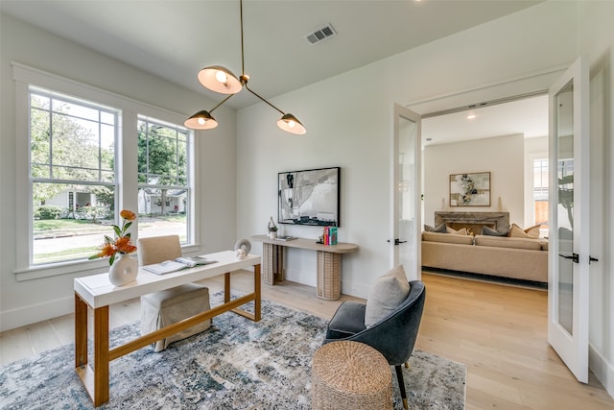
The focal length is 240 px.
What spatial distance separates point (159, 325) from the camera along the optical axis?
2150 millimetres

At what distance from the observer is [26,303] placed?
2670mm

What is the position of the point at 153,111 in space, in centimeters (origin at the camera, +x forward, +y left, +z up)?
(370, 235, 142)

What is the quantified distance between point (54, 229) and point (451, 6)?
16.5 ft

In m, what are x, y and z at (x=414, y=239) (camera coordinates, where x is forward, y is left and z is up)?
(2.92, -1.30, -0.42)

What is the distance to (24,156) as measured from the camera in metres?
2.66

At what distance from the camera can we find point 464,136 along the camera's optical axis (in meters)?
6.59

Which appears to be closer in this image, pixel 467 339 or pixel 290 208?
pixel 467 339

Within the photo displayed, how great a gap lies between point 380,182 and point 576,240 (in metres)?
1.88

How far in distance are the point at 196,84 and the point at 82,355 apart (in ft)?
12.5

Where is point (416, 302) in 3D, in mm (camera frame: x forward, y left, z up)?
(1493, -677, -603)

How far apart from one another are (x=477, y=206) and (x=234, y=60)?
7.04 metres

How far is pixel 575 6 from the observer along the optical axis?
222 cm

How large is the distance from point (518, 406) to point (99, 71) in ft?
17.6

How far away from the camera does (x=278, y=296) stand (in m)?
3.54

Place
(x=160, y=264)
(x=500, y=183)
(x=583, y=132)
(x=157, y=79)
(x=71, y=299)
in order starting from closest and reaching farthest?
(x=583, y=132)
(x=160, y=264)
(x=71, y=299)
(x=157, y=79)
(x=500, y=183)

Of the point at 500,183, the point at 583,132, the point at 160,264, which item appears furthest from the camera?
the point at 500,183

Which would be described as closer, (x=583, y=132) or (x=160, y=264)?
(x=583, y=132)

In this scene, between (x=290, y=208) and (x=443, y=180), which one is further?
(x=443, y=180)

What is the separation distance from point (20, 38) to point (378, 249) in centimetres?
479

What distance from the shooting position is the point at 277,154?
440cm

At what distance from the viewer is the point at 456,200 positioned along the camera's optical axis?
280 inches

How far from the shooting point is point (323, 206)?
12.5ft
